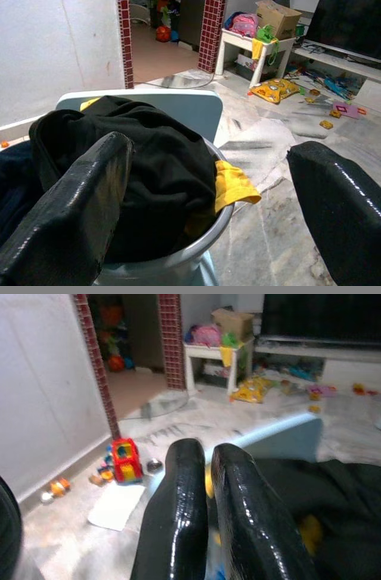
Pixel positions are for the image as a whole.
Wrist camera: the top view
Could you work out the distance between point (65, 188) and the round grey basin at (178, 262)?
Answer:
It comes to 257mm.
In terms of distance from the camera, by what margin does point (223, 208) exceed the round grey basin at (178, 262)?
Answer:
Around 69mm, I think.
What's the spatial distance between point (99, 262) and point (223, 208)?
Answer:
About 295mm apart.
